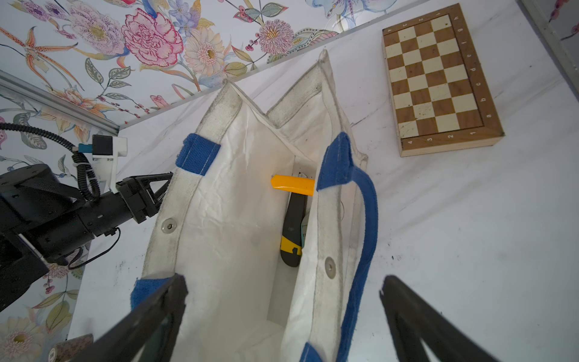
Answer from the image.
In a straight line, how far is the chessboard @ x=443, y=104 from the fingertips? Close to 0.365 m.
